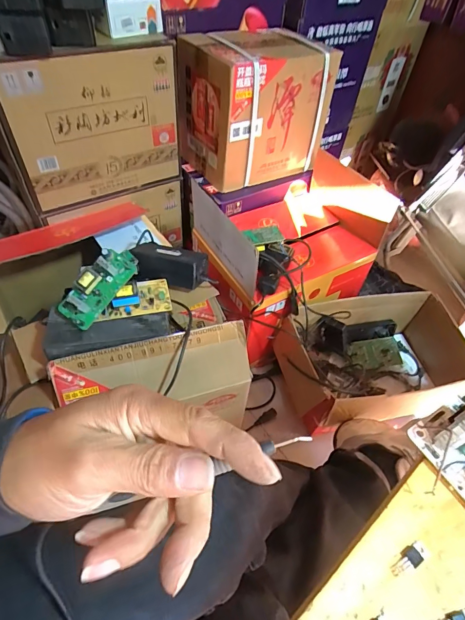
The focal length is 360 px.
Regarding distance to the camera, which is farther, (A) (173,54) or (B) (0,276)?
(B) (0,276)

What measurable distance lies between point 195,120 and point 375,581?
0.914 m

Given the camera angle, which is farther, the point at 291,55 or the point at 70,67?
the point at 291,55

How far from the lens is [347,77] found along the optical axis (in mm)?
1122

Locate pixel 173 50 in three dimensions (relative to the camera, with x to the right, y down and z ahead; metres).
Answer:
(-0.127, -0.555, 0.771)

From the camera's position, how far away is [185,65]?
2.686 ft

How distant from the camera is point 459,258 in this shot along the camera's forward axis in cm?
119.7

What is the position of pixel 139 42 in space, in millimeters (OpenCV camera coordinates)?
(-187, -539, 726)

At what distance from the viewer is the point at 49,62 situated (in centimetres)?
63.8

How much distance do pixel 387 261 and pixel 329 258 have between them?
0.440 metres

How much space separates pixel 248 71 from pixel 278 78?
81 millimetres

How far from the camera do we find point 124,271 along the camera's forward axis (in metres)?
0.579

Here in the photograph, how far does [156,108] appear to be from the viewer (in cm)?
84.8

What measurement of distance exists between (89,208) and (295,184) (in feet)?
1.816

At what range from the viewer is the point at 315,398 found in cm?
73.6

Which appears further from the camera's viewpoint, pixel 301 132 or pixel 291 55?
pixel 301 132

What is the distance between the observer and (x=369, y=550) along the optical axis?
256 mm

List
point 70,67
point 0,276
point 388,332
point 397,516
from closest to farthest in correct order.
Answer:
point 397,516 → point 70,67 → point 0,276 → point 388,332

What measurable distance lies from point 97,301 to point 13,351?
0.235 m

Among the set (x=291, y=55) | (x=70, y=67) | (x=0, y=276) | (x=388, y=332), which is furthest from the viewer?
(x=388, y=332)

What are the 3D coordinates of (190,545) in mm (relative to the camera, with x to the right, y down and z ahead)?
(-21, 118, 181)

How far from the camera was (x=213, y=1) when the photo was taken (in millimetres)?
810
